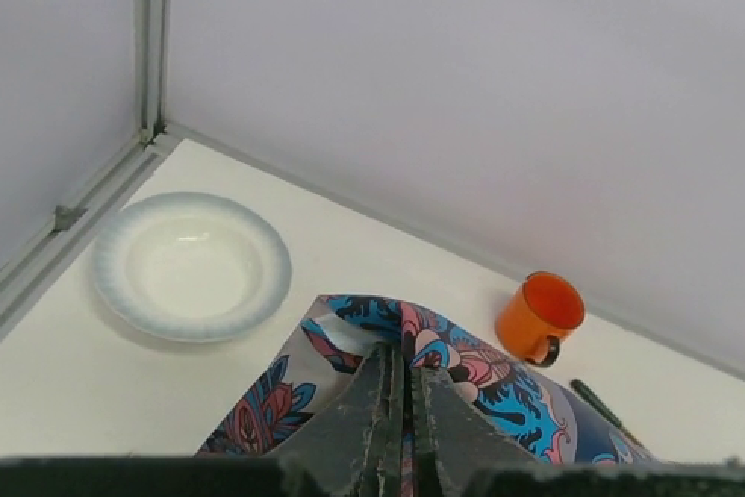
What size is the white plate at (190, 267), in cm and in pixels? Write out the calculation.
Real size: about 20.5 cm
Edge pixels: (94, 267), (289, 267)
Size in the image = 289 - 94 = 195 px
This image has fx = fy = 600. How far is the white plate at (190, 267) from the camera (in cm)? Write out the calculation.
Distance = focal length * real size / size in the image = 600 * 20.5 / 195 = 63.1 cm
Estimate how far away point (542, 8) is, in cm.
62.7
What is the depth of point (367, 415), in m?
0.094
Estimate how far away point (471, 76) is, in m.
0.699
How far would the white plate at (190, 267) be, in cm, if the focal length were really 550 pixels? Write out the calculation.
Distance = focal length * real size / size in the image = 550 * 20.5 / 195 = 57.8 cm
